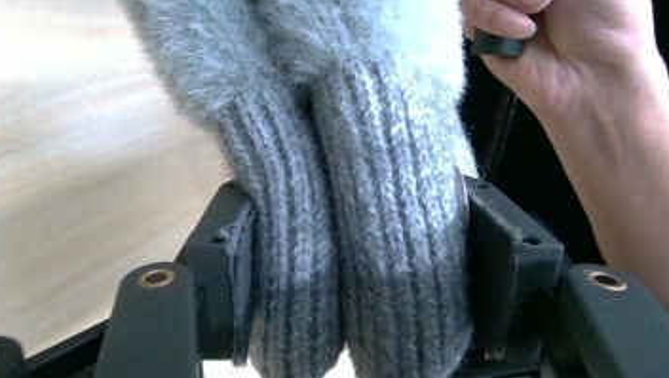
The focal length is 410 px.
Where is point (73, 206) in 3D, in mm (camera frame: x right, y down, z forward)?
(-111, 7, 171)

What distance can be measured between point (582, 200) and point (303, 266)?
224 mm

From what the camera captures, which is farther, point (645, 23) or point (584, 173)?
point (584, 173)

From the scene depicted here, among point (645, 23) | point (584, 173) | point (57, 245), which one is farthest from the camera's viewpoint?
point (584, 173)

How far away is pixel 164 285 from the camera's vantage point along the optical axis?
0.062 m

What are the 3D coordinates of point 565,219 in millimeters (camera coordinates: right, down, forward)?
(259, 34, 473)

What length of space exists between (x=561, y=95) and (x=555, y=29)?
0.032 meters

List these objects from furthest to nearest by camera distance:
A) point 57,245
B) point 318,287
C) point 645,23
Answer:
point 645,23 > point 57,245 > point 318,287

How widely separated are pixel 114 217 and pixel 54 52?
87 millimetres

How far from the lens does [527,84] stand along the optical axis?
0.209 metres

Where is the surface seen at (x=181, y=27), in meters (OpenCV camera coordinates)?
(-0.029, -0.031, 0.076)

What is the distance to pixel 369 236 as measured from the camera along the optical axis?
78 millimetres

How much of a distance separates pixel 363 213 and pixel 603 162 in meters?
0.198

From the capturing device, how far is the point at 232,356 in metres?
0.075

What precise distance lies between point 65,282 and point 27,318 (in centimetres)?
1.7

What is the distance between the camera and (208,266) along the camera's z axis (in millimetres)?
69

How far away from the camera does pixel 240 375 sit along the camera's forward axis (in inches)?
7.70

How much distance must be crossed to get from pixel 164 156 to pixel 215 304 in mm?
160

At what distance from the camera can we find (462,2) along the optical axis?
19.1 centimetres

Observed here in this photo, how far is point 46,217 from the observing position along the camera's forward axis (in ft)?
0.531

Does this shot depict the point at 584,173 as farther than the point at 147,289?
Yes

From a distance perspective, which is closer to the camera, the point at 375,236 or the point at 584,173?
the point at 375,236

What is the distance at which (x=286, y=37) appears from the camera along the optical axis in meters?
0.079
